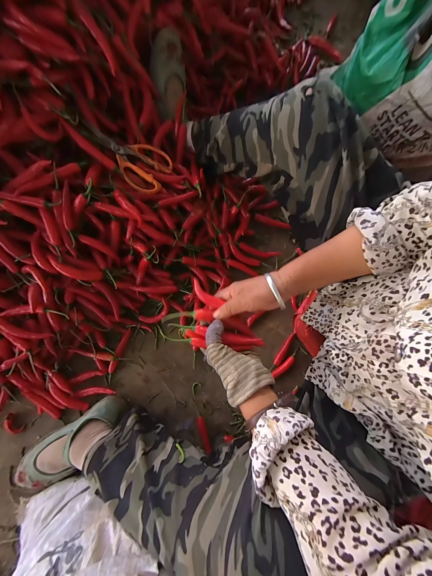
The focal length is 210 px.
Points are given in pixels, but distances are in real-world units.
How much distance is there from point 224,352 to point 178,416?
0.913 ft

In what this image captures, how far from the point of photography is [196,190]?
446mm

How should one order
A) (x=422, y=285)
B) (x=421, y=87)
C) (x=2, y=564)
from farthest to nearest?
(x=2, y=564) → (x=421, y=87) → (x=422, y=285)

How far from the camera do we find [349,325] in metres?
0.303

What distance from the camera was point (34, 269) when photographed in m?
0.388

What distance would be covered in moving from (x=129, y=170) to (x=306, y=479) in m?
0.531

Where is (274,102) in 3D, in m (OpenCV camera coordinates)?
(0.090, -0.283, 0.327)

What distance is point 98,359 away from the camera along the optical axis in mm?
464

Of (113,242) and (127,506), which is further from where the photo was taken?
(113,242)

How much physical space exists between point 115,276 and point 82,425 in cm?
28.8

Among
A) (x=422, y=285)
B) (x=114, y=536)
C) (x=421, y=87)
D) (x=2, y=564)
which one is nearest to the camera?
(x=422, y=285)

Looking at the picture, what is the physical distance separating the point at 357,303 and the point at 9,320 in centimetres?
59.4

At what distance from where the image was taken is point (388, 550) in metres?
0.169

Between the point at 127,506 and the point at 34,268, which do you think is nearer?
the point at 127,506

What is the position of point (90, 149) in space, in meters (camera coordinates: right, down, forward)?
(-0.230, -0.254, 0.392)

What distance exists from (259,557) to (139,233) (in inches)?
18.59

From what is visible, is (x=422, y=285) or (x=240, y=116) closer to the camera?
(x=422, y=285)

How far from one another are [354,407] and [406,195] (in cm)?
27.0

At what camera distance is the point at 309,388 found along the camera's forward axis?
0.321 metres

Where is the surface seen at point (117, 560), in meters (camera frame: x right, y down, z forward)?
(-0.112, 0.312, 0.245)

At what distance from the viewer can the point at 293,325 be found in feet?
1.664

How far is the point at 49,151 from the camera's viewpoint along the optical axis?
0.383m

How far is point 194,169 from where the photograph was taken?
1.572 ft
